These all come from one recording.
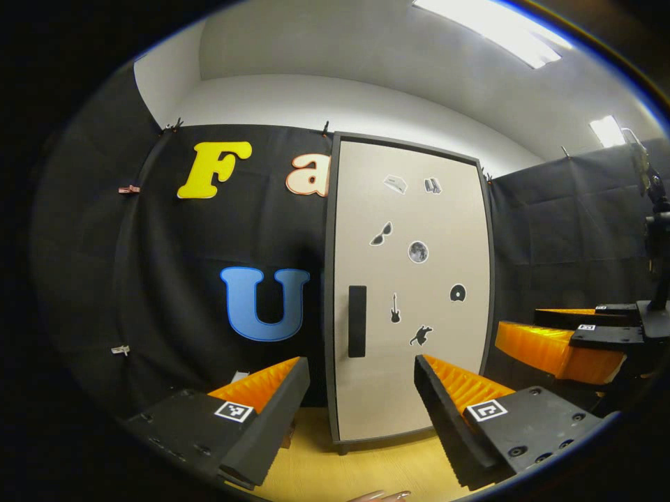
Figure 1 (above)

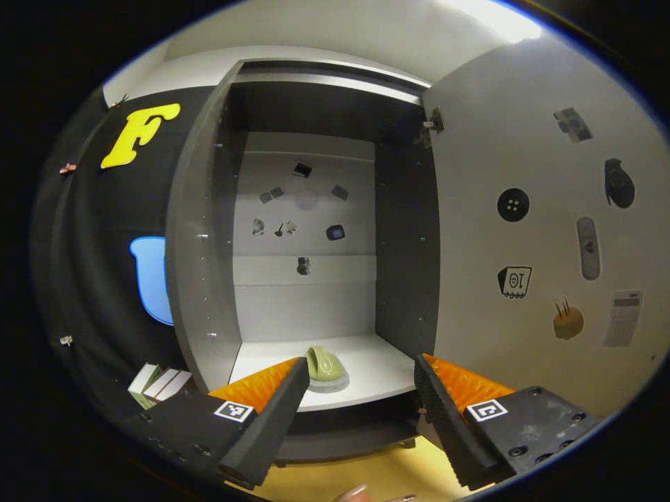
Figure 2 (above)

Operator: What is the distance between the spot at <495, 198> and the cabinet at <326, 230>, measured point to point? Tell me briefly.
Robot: Just about 16.0 inches.
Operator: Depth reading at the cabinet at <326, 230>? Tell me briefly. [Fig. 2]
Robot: It's roughly 21.8 inches from the lens.
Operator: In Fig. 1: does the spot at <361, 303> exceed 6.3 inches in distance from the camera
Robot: yes
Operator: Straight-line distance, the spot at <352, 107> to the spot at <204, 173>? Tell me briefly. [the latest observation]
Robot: Somewhere around 12.3 inches.
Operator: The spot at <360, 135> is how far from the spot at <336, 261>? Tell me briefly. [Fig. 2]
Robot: About 15.2 inches apart.
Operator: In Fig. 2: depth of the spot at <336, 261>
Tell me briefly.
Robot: 21.9 inches from the camera.
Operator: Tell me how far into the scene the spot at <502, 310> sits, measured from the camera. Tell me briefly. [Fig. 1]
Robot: 39.0 inches from the camera.
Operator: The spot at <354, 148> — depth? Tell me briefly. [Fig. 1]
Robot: Close to 17.7 inches.
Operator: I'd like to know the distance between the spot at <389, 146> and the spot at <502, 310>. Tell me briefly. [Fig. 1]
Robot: Around 47.6 inches, point to point.
